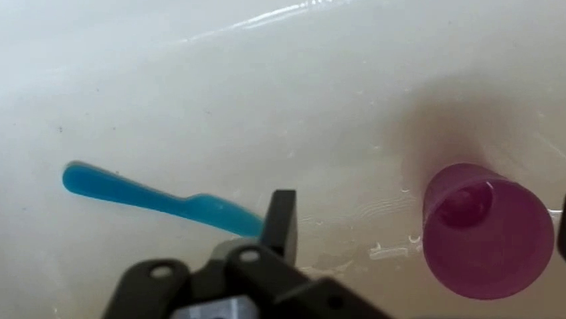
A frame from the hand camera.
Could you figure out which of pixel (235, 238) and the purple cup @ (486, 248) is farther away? pixel (235, 238)
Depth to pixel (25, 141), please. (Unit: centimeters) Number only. 39.6
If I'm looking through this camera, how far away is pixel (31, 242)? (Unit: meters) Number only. 0.410
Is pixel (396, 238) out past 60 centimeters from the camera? Nope.
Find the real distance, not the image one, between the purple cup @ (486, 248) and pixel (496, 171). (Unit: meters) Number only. 0.061
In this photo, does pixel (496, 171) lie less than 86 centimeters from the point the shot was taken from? Yep.
